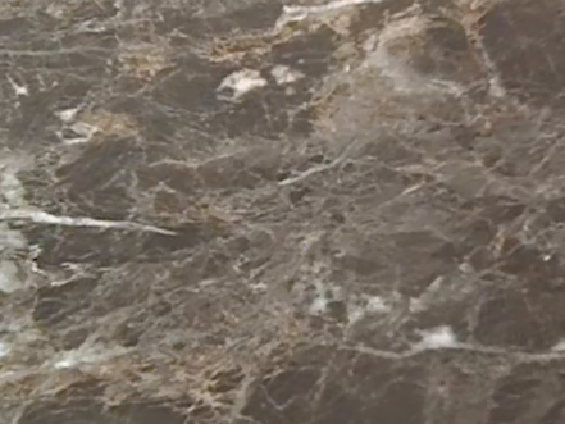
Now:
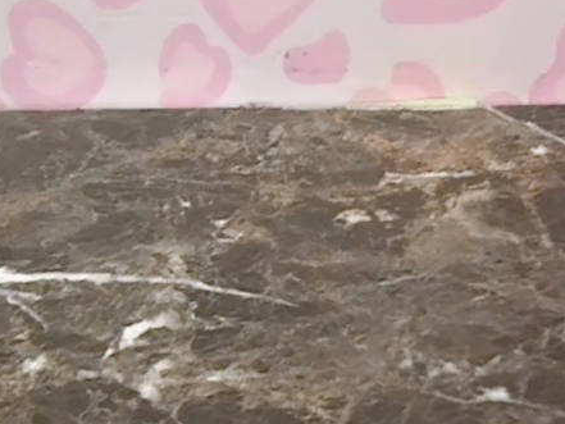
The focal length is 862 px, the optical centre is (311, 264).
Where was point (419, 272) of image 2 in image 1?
[332, 157]
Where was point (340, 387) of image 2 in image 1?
[232, 355]
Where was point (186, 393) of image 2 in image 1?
[28, 393]
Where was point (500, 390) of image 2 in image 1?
[443, 330]
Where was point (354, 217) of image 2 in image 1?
[244, 82]
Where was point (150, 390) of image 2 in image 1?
out of view
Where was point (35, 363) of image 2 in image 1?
out of view
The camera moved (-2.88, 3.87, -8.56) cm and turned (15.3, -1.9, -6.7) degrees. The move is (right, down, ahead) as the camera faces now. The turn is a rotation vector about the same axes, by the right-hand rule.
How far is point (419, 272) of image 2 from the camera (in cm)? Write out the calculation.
Same point in image 1: (332, 157)
Lens distortion: small, but non-square pixels can throw off triangulation
Estimated depth ≈ 34.7 cm
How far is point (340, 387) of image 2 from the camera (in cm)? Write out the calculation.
Same point in image 1: (232, 355)
Lens distortion: small, but non-square pixels can throw off triangulation
Estimated depth ≈ 29.7 cm
